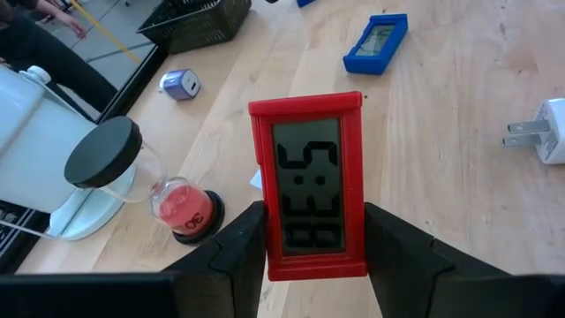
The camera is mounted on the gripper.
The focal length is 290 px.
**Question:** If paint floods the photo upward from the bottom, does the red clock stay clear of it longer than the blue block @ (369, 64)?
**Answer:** no

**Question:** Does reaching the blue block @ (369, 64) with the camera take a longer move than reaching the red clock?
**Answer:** yes

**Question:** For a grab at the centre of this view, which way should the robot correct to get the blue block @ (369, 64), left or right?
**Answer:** right

